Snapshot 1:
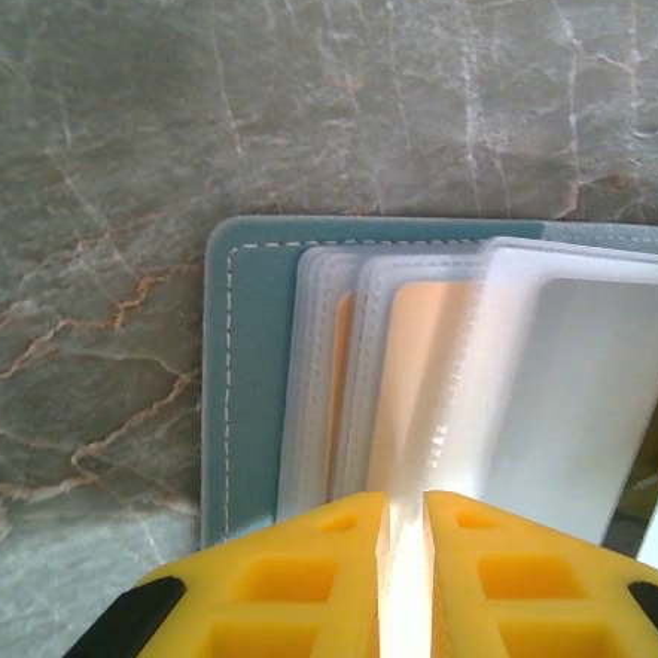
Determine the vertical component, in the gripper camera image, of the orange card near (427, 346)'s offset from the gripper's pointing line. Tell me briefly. Should be 0.026 m up.
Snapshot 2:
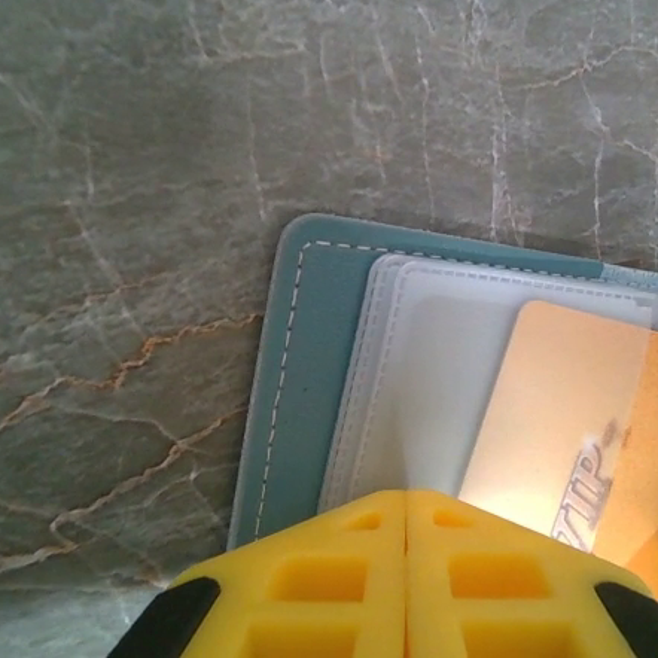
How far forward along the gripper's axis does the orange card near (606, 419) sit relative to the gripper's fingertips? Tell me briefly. Estimated 0.018 m.
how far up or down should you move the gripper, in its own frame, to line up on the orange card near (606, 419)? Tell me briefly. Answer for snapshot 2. Looks like 0.007 m up.
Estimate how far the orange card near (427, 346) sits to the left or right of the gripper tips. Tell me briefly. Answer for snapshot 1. It's 0.003 m to the right.
